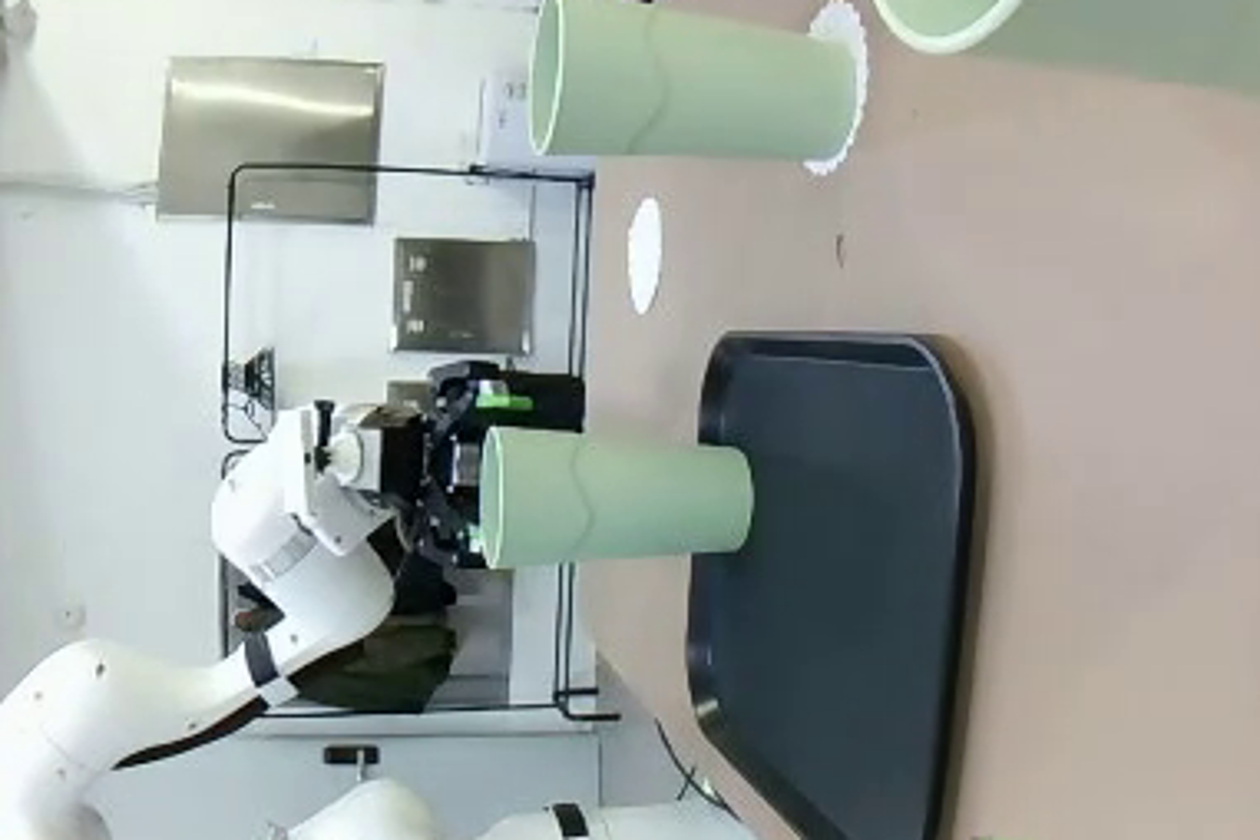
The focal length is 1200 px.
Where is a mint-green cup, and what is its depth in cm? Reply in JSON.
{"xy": [563, 497], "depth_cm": 68.8}
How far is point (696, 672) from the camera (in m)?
0.81
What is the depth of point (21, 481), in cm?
400.7
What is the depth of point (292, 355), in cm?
419.3
